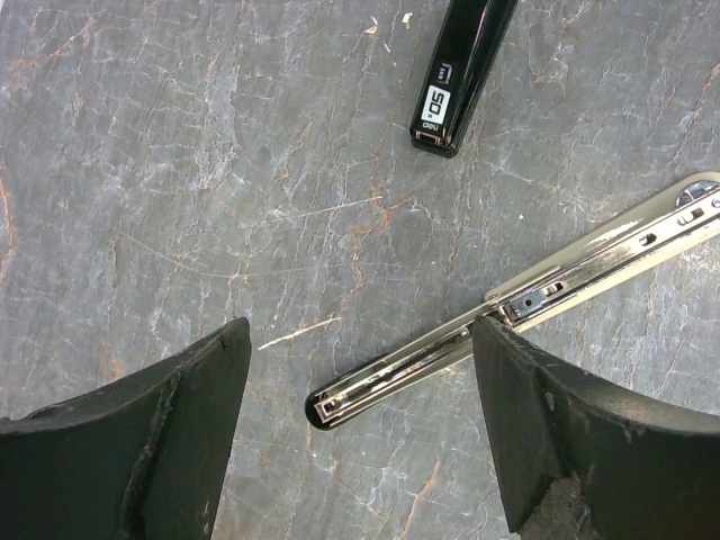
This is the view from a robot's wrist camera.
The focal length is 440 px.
Ranking point (269, 419) and point (8, 375) by depth, the farther comes out as point (8, 375).
Between point (593, 116) and point (236, 245), the nearer to the camera turns out to be point (593, 116).
The estimated depth of point (585, 447) from the camera is 0.072 m.
Point (176, 115) lies at a distance from point (236, 245) of about 0.117 m.
Point (81, 140) has a depth from the camera of 0.370 m.
Point (176, 115) sits 0.346 m from the camera.
